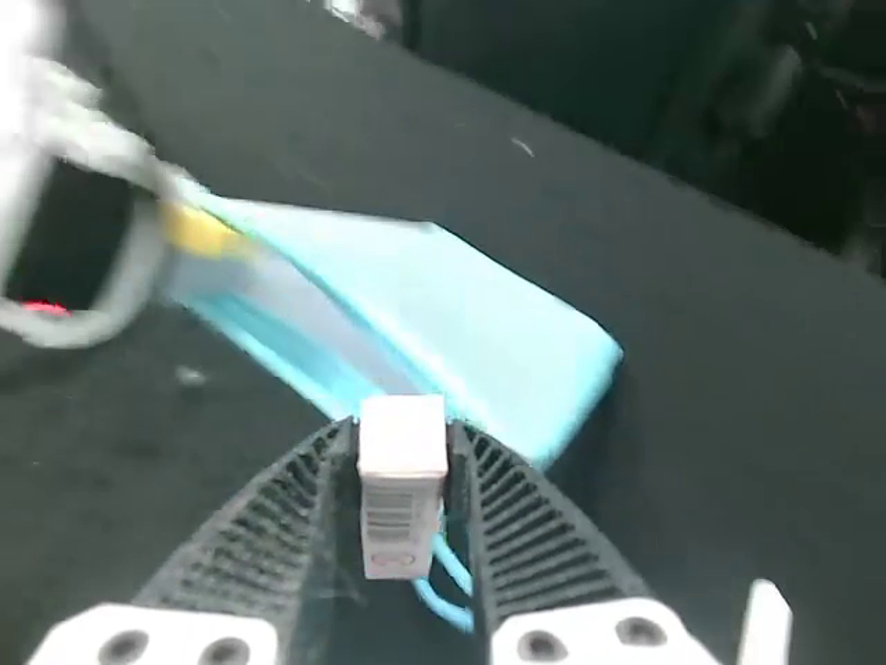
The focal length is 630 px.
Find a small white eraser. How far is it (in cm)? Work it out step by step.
Position in the image: (399, 503)
Opposite edges: (362, 487), (443, 487)
Size in the image = 443 - 362 = 81 px
True size ≈ 1.6 cm
Depth = focal length · true size / size in the image = 630 · 1.6 / 81 = 12.4 cm
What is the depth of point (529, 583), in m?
0.085
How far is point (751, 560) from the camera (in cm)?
26.9
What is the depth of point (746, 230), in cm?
40.1
